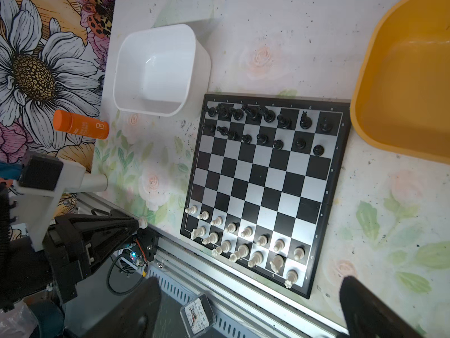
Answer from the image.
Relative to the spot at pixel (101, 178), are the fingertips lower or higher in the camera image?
lower
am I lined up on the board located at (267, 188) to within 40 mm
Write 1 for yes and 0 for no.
0
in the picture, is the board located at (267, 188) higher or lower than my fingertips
higher
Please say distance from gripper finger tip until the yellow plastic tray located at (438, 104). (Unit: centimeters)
~31 cm
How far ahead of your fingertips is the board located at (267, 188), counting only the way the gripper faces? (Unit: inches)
~9 in
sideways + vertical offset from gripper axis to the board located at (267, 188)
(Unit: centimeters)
right: 3 cm, down: 7 cm
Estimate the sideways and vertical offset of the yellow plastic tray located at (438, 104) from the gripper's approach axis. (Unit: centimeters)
right: 24 cm, up: 6 cm
